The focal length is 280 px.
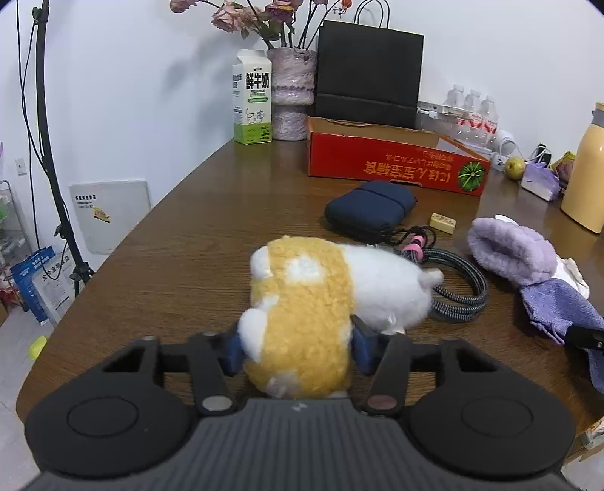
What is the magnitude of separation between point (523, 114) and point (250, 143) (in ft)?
2.919

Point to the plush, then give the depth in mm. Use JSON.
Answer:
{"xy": [317, 302], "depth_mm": 129}

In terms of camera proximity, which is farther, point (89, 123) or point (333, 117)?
point (89, 123)

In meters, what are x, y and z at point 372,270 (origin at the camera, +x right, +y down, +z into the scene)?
(0.040, 0.011, 0.156)

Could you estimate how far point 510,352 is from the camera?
0.525ft

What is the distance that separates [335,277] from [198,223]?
0.206m

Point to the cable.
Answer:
(458, 280)

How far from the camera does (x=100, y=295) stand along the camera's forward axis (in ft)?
0.624

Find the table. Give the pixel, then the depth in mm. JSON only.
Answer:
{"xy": [180, 242], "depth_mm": 261}

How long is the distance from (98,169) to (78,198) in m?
0.189

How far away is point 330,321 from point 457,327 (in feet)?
0.411

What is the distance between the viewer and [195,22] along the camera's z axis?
566 millimetres

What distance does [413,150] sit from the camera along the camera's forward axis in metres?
0.397

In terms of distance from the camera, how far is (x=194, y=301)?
197 mm

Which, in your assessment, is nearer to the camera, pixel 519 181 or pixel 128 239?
pixel 128 239

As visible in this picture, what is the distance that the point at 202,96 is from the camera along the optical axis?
698 mm

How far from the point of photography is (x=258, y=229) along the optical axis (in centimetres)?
28.9

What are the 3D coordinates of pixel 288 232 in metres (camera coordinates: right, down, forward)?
(-0.013, -0.019, 0.286)

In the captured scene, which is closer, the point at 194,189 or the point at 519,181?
the point at 194,189

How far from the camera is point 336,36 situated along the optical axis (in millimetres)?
519
